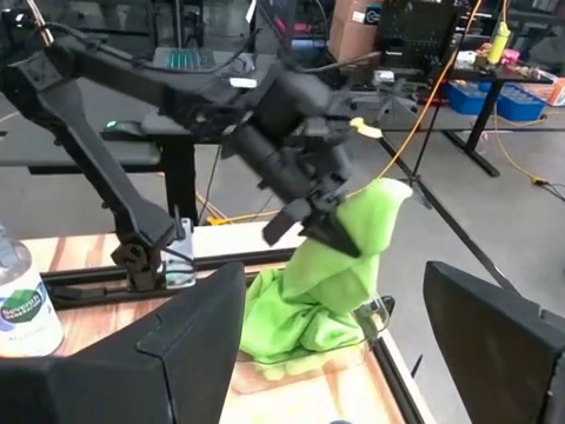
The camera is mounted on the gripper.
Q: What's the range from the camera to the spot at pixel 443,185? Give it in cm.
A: approximately 283.5 centimetres
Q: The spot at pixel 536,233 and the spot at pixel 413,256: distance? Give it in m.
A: approximately 0.978 metres
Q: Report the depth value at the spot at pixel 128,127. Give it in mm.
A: approximately 988 millimetres
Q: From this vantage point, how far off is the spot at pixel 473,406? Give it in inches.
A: approximately 3.1 inches
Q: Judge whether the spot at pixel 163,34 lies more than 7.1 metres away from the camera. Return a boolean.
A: false
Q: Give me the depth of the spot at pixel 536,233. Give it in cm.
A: approximately 244.8 centimetres
